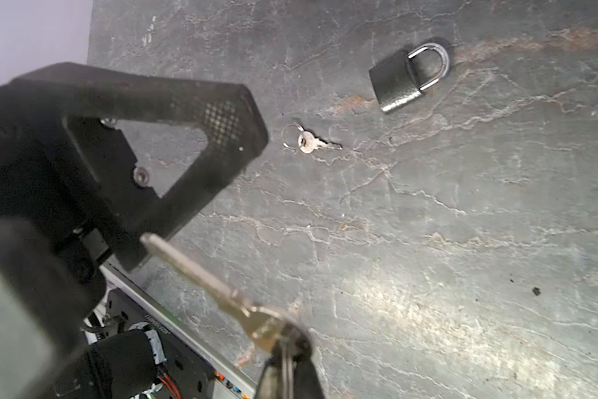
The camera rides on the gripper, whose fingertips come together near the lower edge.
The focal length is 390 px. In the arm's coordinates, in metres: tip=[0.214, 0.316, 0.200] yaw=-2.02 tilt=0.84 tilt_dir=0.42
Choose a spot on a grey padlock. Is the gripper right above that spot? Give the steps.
Grey padlock: at (399, 89)
Spot straight below the gripper: (482, 255)
Offset right in the picture ≈ -0.045 m
Offset up in the picture ≈ 0.098 m
Picture right, in the arm's axes = (cos(yaw), sin(yaw)) = (cos(-2.02), sin(-2.02)) = (-0.434, -0.901)
Picture up, in the arm's axes = (-sin(yaw), cos(yaw)) = (0.901, -0.434)
Move = offset right · picture right + offset up · picture up = -0.045 · (-0.434, -0.901) + 0.098 · (0.901, -0.434) = (0.108, -0.002) m
Goal = tip + move = (0.214, 0.316) + (0.108, -0.002) = (0.322, 0.314) m
Length of the move = √(0.108² + (-0.002)²) = 0.108 m
Lined up (within 0.02 m)? 0.108 ≥ 0.02, so no
